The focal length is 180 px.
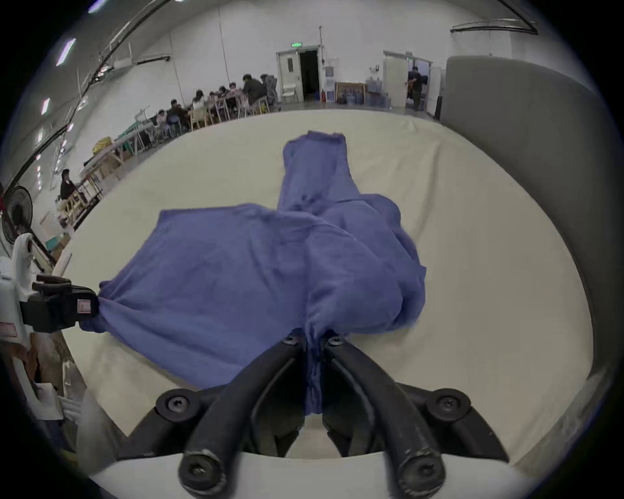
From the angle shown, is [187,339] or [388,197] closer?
[187,339]

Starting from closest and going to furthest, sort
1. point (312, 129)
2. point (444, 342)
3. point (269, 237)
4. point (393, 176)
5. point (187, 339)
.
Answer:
1. point (444, 342)
2. point (187, 339)
3. point (269, 237)
4. point (393, 176)
5. point (312, 129)

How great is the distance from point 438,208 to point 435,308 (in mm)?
182

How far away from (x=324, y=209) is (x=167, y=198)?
1.269 feet

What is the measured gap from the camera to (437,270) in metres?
0.180

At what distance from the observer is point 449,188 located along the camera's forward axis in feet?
0.951

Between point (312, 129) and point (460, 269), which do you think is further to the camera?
point (312, 129)

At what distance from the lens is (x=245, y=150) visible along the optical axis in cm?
47.9

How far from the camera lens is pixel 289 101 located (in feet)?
16.574

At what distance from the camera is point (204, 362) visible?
0.533ft

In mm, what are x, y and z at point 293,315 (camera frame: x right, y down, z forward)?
(-19, 71, 190)

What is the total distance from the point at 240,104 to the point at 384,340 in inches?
218.27

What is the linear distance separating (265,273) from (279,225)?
0.264 ft

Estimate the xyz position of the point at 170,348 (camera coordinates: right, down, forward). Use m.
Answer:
(-0.178, 0.124, 0.164)

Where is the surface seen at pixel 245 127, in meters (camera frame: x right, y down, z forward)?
(-0.333, -0.614, 0.755)

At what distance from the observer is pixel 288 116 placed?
827 mm

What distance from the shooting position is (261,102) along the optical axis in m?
3.530

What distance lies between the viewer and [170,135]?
4279 mm

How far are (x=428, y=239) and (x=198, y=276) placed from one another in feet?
1.045

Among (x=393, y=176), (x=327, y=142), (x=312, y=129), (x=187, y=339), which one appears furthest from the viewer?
(x=312, y=129)

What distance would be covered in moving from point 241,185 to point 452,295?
38.1 centimetres

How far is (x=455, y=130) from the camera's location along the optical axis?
693mm

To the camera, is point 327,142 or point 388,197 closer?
point 388,197
